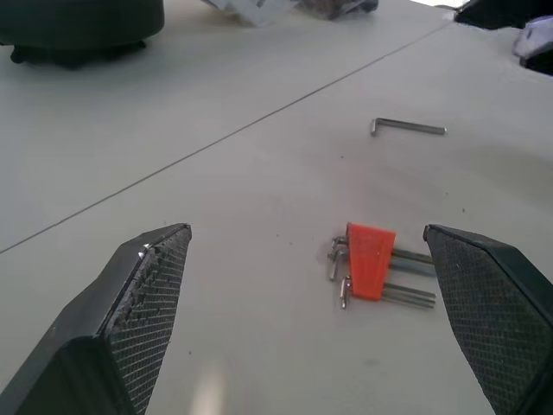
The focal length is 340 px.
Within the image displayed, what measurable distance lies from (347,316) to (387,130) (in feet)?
0.642

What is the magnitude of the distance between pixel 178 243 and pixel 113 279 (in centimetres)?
2.6

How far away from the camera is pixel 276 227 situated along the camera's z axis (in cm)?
21.4

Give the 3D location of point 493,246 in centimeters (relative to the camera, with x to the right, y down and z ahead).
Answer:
(4.8, 0.8, 7.4)

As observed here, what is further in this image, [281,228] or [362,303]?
[281,228]

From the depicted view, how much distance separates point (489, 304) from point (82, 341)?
0.258ft

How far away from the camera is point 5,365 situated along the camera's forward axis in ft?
0.476

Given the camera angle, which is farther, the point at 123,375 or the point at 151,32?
the point at 151,32

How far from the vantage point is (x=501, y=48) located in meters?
0.499

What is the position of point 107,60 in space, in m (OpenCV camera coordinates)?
(-0.185, -0.162, 0.364)

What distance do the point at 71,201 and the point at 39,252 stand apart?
0.137ft

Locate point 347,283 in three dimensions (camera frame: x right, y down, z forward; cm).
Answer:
(3.9, 4.1, 18.8)

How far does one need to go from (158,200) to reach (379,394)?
16.9cm

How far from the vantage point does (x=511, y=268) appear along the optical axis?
0.068m

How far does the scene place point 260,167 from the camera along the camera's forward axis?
25.7cm

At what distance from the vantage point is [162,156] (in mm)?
256

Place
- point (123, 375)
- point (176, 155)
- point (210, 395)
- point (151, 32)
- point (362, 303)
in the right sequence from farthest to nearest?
point (151, 32)
point (176, 155)
point (362, 303)
point (210, 395)
point (123, 375)

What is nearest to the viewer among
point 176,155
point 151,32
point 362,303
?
point 362,303

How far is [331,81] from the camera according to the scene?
0.370 meters

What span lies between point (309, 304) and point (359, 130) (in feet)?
0.602

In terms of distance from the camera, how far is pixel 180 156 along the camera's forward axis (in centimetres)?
25.7

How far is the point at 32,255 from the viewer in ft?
0.607

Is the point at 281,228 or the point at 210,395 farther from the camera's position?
the point at 281,228
